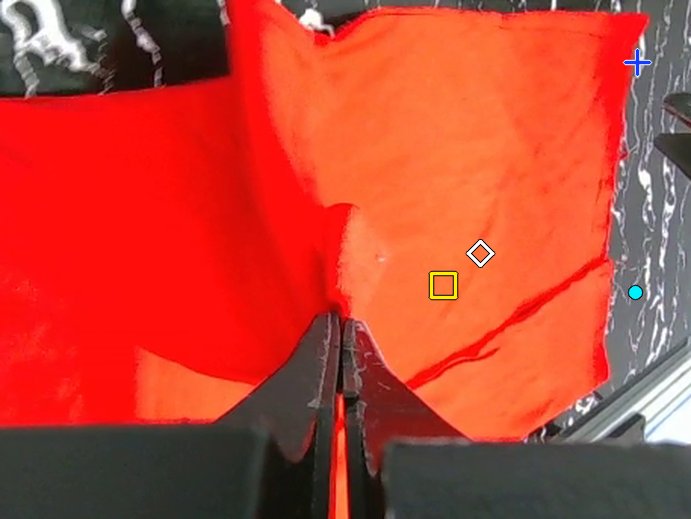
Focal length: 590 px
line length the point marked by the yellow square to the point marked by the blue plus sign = 29.9 cm
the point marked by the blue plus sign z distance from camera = 52.8 cm
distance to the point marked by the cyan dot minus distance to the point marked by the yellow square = 20.9 cm
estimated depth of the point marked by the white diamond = 43.3 cm
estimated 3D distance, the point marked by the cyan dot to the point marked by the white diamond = 28.8 cm
